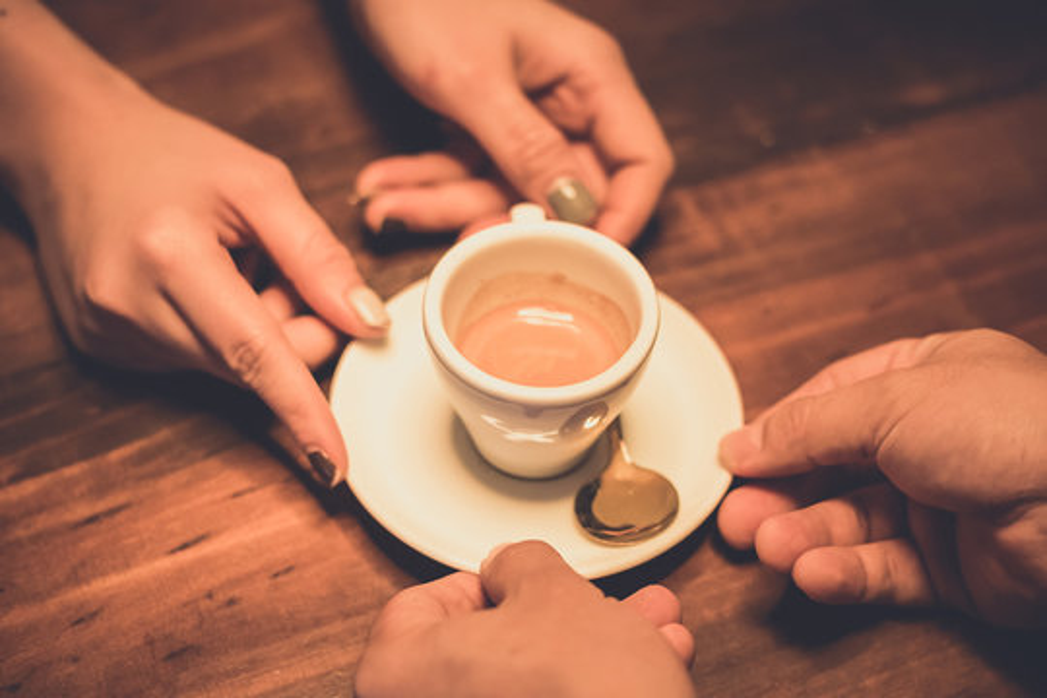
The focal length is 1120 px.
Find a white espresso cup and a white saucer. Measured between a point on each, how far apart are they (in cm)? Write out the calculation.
White espresso cup: at (530, 276), depth ~ 32.1 cm
White saucer: at (495, 503), depth ~ 31.3 cm
Difference across the image ~ 6.5 cm
Depth difference = 32.1 - 31.3 = 0.8 cm
Straight-line distance = sqrt(difference across the image**2 + depth difference**2) = sqrt(6.5**2 + 0.8**2) = 6.5 cm
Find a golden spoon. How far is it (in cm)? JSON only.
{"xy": [625, 499], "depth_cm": 30.8}
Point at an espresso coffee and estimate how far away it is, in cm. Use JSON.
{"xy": [541, 330], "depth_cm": 33.6}
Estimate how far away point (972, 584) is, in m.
0.303
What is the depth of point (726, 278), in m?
0.380
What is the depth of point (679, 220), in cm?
39.4
